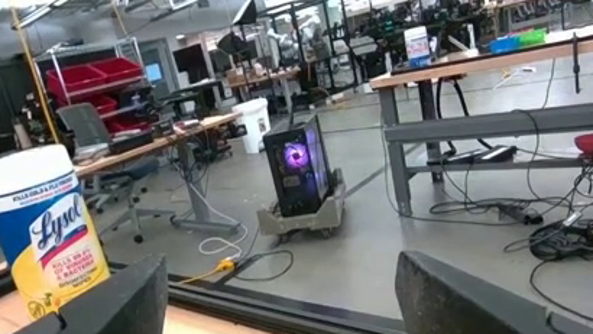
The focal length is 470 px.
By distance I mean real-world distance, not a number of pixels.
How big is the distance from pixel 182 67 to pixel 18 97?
162.8 cm

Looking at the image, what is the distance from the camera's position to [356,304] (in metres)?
1.935

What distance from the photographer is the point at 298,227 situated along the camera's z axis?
2.617 metres

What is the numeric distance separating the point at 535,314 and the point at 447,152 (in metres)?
2.907

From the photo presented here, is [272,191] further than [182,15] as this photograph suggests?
No

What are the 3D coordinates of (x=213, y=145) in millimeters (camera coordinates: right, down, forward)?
(-768, -198, 4283)

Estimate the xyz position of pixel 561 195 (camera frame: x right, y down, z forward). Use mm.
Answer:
(1315, 150, 2534)

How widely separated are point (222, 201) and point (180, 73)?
5.907 feet

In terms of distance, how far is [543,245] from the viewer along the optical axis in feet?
6.957

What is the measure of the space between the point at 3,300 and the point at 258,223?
7.889 feet

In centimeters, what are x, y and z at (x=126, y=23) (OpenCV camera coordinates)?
(-172.4, -145.3, 466.7)

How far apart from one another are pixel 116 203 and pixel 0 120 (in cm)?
145.5

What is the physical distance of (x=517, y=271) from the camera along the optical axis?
6.506 feet

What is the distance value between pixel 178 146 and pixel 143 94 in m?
2.121

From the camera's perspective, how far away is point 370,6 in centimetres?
483.9

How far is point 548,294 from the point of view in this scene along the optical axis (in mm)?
1798

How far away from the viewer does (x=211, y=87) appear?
4.463 meters

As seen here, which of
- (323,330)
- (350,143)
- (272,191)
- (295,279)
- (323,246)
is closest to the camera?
(323,330)

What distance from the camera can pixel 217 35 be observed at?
4946 mm

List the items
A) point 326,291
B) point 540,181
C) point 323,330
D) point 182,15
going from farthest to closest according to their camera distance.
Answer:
point 182,15
point 540,181
point 326,291
point 323,330

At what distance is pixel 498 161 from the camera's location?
2.544 meters

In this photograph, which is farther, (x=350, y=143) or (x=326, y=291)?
(x=350, y=143)

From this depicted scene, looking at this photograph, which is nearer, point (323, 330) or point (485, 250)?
point (323, 330)
